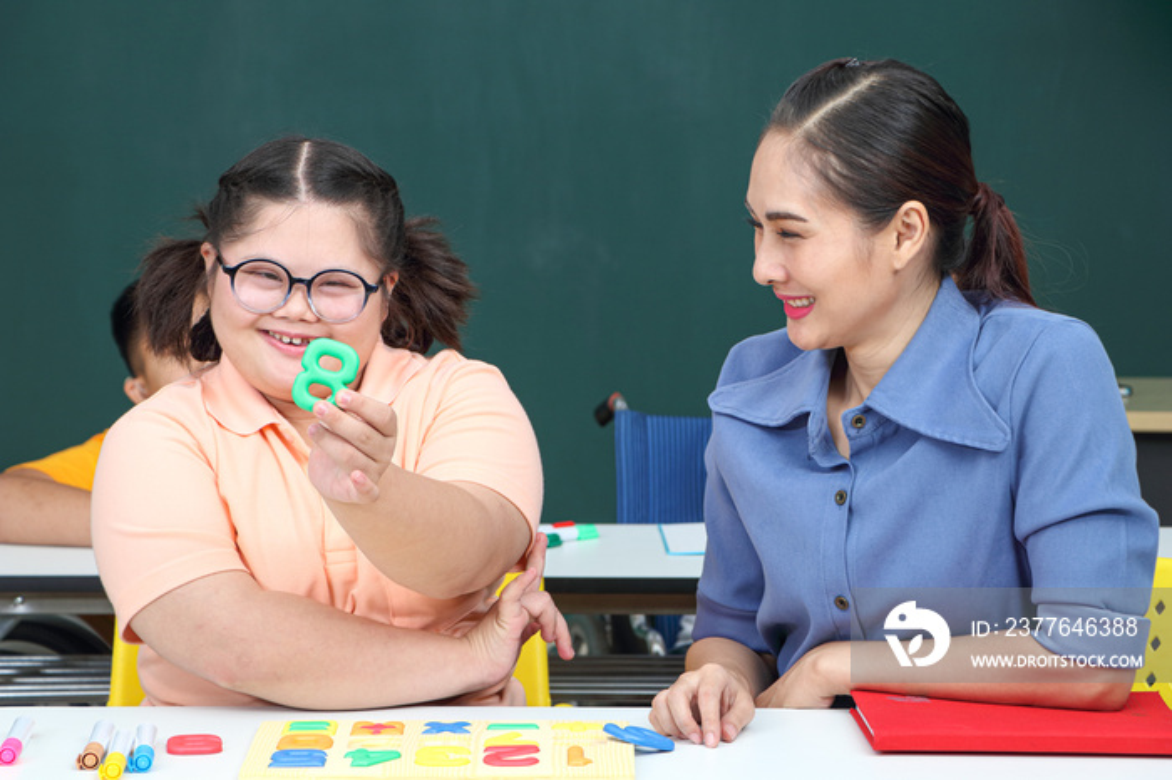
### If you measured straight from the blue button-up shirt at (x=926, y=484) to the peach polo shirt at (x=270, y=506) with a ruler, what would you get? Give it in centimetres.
About 61 centimeters apart.

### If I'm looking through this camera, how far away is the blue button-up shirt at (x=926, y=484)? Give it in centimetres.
It's roughly 170 centimeters from the lens.

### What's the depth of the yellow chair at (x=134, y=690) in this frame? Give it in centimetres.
About 186 centimeters from the camera.

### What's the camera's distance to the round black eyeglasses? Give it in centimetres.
The round black eyeglasses sits about 166 centimeters away.

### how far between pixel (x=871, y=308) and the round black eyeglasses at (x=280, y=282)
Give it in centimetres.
About 56 centimeters apart.

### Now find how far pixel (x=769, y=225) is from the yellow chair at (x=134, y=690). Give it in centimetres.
~80 centimeters

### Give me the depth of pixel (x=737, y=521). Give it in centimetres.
Depth: 186 centimeters.

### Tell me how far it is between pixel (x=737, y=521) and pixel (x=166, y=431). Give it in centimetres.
Looks like 58 centimeters.

